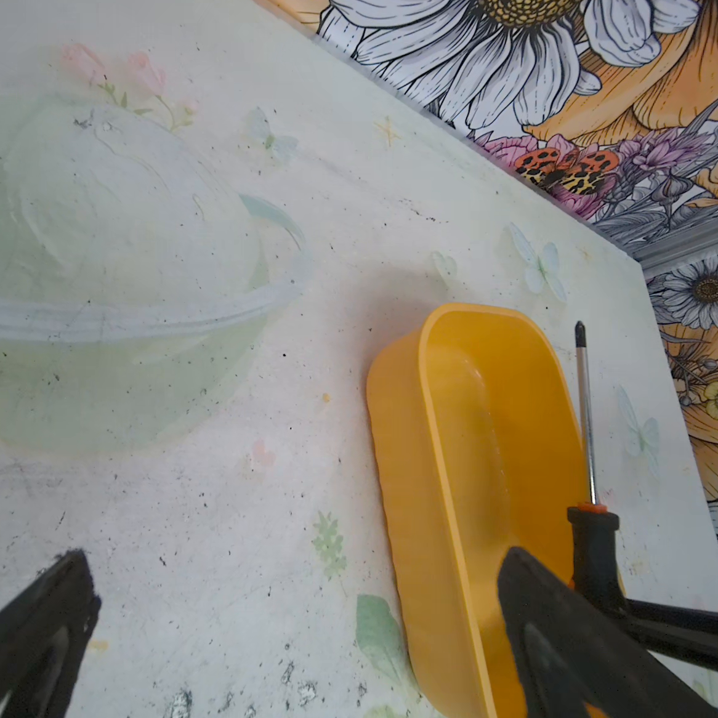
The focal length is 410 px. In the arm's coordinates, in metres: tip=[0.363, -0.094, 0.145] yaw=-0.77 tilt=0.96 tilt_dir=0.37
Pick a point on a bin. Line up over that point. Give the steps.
Bin: at (458, 462)
Where the gripper would land: (150, 546)
Offset right in the image ≈ 0.237 m
Offset up in the image ≈ 0.050 m
Image right, in the arm's axes = (cos(yaw), sin(yaw)) = (cos(-0.77), sin(-0.77)) = (0.718, -0.696)
Image up, in the arm's axes = (-sin(yaw), cos(yaw)) = (0.696, 0.718)
Move = offset right * image right + offset up * image up = 0.237 * (0.718, -0.696) + 0.050 * (0.696, 0.718) = (0.205, -0.129) m
Goal = tip + move = (0.363, -0.094) + (0.205, -0.129) = (0.568, -0.223) m
Length of the move = sqrt(0.205^2 + (-0.129)^2) = 0.242 m
Lined up before the move (within 0.02 m)? 0.242 >= 0.02, so no
